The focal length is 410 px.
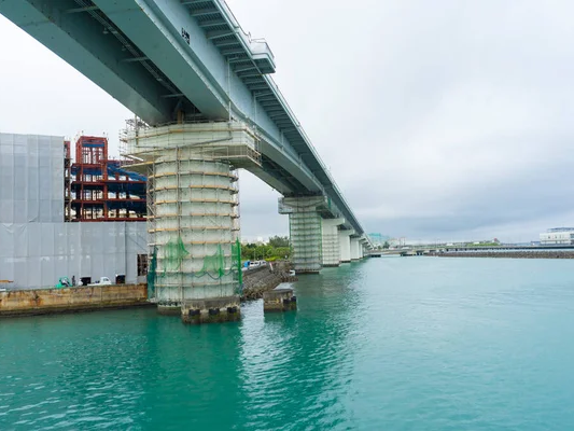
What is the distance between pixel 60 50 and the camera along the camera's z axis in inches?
782

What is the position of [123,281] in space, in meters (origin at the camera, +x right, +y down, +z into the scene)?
(-15.39, 6.23, 38.70)

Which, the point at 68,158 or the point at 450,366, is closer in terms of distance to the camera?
the point at 450,366

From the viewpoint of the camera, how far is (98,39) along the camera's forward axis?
2128cm

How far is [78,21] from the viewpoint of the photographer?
19642mm

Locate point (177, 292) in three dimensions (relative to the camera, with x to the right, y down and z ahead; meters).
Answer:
(-8.07, 5.66, 30.19)

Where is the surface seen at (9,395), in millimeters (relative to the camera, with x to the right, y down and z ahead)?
(-10496, 6815, 15626)

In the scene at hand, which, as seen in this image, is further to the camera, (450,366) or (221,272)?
(221,272)

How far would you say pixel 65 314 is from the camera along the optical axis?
33.1 m

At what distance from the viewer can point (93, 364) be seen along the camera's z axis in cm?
1931

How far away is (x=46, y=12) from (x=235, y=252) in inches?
771

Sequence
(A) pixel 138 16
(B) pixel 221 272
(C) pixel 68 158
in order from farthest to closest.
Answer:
(C) pixel 68 158
(B) pixel 221 272
(A) pixel 138 16

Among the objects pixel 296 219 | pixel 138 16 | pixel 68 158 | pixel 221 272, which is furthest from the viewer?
pixel 296 219

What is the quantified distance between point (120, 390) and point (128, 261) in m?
25.3

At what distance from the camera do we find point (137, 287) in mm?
35474

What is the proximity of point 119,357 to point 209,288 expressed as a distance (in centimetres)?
1005

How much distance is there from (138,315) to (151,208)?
27.5 feet

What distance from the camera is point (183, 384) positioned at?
53.7 feet

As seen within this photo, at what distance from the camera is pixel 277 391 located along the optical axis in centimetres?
1523

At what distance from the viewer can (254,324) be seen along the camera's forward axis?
92.1ft

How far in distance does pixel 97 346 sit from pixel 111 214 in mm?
57038

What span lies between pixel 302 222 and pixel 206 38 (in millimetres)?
56654

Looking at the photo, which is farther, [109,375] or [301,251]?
[301,251]
